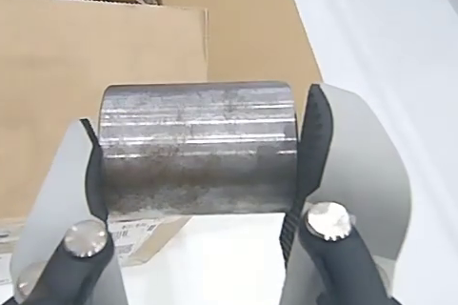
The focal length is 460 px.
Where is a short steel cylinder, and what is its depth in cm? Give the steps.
Location: (194, 172)
Edges: (89, 154), (297, 149)
Size in pixels = √((297 − 89)² + (154 − 149)²) = 208 px
Real size ≈ 5.0 cm
Distance = focal length × real size ÷ size in pixels = 460 × 5.0 ÷ 208 = 11.1 cm
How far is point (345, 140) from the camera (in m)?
0.098
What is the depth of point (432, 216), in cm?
134.0
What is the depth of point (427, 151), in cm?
146.6
